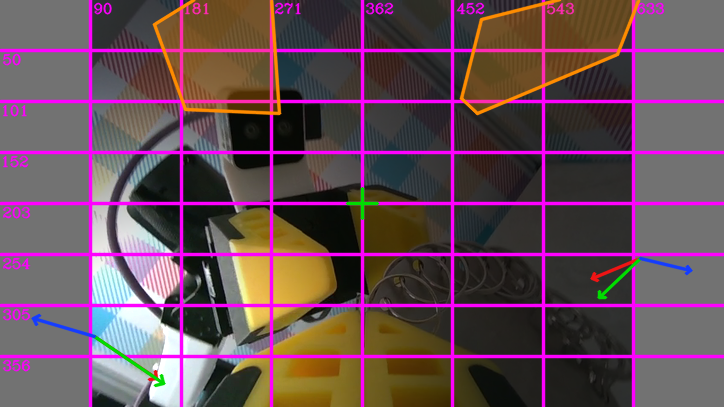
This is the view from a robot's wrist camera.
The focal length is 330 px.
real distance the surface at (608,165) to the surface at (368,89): 532 mm.
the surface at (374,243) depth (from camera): 172 mm.
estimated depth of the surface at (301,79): 762 mm.
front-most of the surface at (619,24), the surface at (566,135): The surface at (619,24).
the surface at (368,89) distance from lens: 794 mm.
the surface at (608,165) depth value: 664 mm.
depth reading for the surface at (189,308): 277 mm.
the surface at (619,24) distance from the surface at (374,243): 508 mm.
